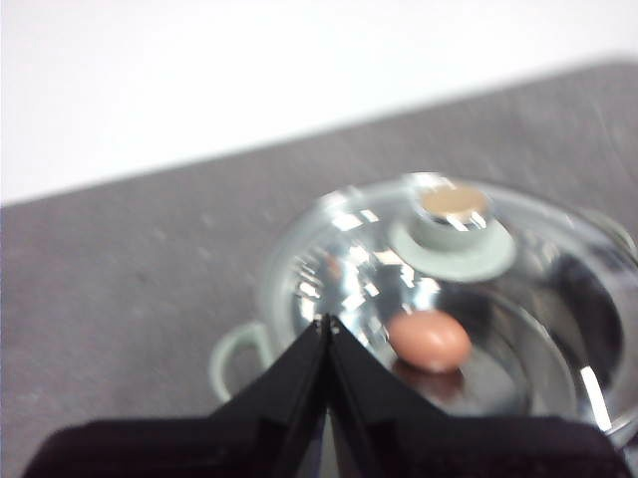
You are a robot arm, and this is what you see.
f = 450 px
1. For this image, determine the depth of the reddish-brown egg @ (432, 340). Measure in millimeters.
335 mm
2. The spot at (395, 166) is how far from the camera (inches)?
26.4 in
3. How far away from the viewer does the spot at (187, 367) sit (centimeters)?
42.5 cm
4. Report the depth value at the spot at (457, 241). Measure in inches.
10.1 in
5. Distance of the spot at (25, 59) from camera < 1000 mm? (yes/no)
yes
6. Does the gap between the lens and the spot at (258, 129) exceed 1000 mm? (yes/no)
no
